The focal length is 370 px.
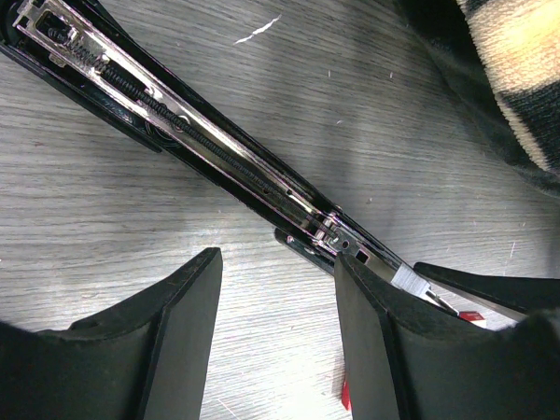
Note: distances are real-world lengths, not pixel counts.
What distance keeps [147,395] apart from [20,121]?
4.15 inches

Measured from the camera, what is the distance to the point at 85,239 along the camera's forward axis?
143mm

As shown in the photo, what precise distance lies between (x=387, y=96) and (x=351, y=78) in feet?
0.095

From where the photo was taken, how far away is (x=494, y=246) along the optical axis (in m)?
0.318

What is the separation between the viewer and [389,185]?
0.225m

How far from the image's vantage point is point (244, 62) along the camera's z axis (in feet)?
0.512

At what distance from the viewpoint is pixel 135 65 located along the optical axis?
0.399 feet

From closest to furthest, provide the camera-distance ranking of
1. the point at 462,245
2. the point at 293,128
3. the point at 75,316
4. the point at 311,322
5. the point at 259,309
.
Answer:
the point at 75,316
the point at 293,128
the point at 259,309
the point at 311,322
the point at 462,245

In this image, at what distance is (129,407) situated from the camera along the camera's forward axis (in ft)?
0.207

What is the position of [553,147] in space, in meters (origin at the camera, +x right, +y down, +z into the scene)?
(0.098, -0.023, 0.130)

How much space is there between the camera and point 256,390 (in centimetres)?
21.5

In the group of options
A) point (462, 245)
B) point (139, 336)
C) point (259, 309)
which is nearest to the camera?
point (139, 336)

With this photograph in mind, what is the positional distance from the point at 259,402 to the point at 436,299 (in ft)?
0.400

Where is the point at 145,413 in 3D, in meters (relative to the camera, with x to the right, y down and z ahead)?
(-0.026, 0.039, 0.069)

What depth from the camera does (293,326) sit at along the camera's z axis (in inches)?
8.49

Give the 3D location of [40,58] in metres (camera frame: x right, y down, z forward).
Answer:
(-0.072, -0.046, 0.111)

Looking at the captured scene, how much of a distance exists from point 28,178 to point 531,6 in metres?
0.172

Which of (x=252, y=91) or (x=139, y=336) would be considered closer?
(x=139, y=336)

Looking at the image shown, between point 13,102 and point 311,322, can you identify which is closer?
point 13,102

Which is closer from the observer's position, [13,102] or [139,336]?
[139,336]

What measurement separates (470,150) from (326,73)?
0.142m

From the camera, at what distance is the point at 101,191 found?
0.141 metres

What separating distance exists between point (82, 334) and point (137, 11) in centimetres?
11.6
